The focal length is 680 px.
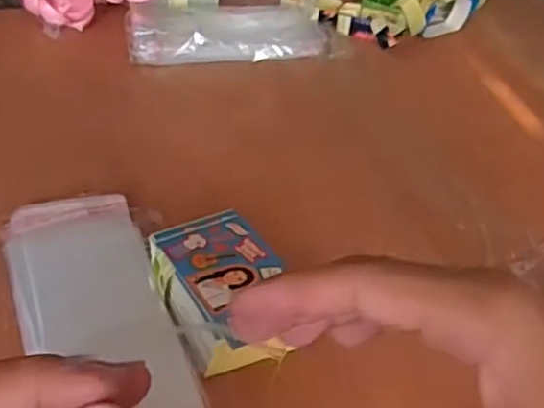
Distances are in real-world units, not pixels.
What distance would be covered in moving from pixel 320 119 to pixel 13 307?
33.9 centimetres

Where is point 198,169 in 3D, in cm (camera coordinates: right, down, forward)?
(-6.1, -2.8, 56.0)

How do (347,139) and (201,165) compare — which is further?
(347,139)

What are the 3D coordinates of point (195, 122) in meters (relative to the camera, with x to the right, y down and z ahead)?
(-0.070, -0.074, 0.616)

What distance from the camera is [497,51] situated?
2.707 feet

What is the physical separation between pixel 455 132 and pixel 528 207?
12.2cm

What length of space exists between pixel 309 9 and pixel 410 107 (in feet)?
0.690

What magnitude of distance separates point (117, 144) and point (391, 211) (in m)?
0.237

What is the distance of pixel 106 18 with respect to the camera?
774mm

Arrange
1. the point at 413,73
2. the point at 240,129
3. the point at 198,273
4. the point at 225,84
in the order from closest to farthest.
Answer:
the point at 198,273 → the point at 240,129 → the point at 225,84 → the point at 413,73

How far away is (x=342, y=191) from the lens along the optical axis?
55.5cm

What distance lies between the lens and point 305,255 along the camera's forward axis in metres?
0.472

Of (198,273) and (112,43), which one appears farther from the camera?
(112,43)

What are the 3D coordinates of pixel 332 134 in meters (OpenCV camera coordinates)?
(0.055, -0.063, 0.628)

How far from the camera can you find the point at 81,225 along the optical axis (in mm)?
478

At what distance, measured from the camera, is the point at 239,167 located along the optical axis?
1.858 ft

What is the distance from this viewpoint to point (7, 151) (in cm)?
55.6

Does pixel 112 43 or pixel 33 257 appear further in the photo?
pixel 112 43

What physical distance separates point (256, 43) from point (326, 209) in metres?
0.272

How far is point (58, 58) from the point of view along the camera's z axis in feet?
2.297

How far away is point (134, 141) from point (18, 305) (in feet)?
0.692

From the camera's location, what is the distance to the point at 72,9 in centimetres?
74.6

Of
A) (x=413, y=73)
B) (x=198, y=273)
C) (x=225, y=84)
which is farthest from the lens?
(x=413, y=73)
